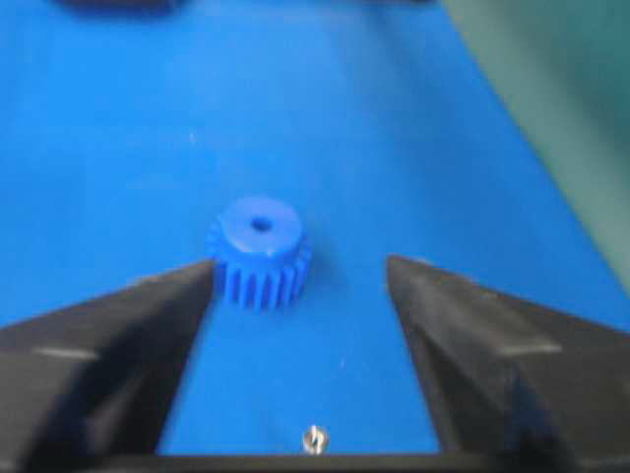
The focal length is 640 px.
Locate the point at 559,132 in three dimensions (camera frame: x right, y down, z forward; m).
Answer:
(0.206, -0.094, 0.530)

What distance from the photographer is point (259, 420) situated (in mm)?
328

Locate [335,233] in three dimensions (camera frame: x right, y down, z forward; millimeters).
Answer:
(17, -9, 439)

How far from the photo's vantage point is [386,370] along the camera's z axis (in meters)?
0.361

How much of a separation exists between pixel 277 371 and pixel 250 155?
0.649ft

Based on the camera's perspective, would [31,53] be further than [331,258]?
Yes

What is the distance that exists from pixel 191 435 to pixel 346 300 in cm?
12.8

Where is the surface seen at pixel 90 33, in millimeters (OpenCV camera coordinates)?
(-203, -194, 587)

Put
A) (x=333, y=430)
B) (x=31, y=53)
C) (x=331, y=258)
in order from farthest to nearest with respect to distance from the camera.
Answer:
(x=31, y=53) → (x=331, y=258) → (x=333, y=430)

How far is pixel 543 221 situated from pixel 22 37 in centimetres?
47.0

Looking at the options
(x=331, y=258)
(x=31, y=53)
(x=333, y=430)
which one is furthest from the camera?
(x=31, y=53)

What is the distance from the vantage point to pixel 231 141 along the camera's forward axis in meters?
0.499

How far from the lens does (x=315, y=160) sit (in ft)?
1.624

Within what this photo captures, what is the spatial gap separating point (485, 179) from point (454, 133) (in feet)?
0.207

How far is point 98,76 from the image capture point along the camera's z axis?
1.772 ft

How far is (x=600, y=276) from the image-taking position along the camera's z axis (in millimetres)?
441

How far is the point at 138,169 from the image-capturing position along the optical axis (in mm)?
460

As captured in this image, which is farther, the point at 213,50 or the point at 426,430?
the point at 213,50

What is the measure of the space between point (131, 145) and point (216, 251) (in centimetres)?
15.2

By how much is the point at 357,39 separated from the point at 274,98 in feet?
0.489

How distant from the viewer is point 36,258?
386mm

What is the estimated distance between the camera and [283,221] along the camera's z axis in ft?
1.244
